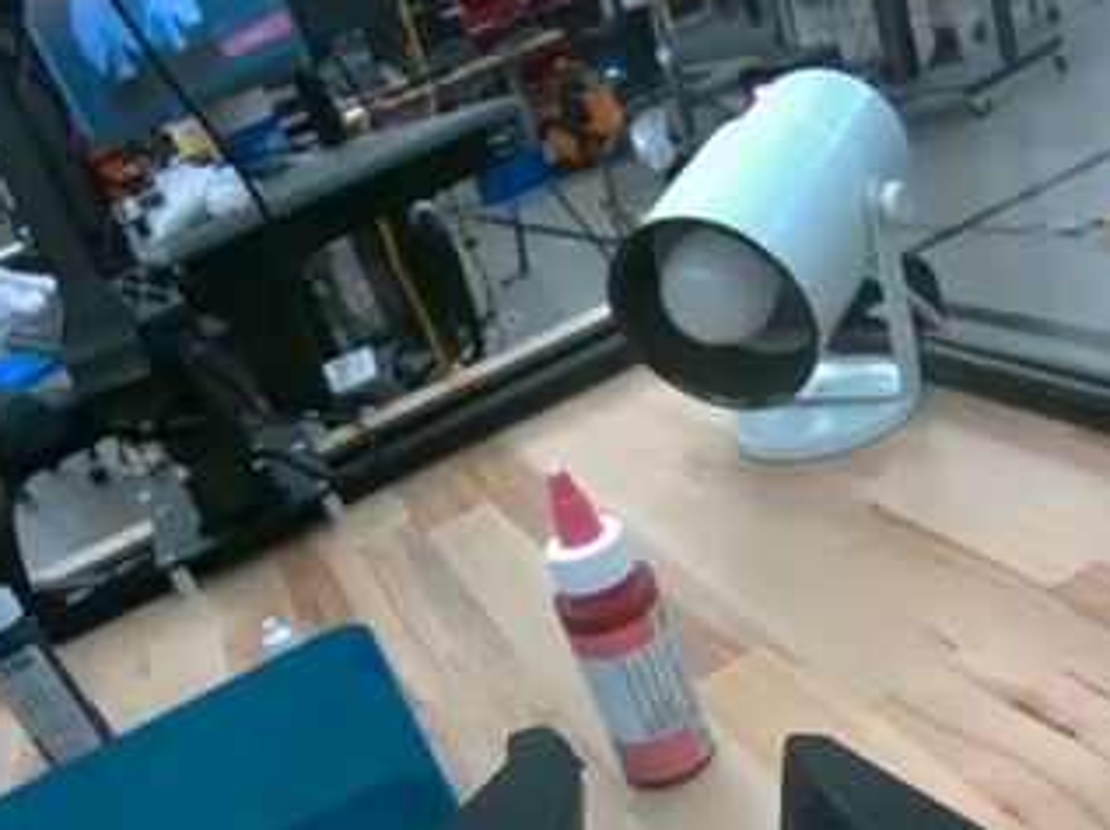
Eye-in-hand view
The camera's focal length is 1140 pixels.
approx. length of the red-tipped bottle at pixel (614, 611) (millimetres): 118
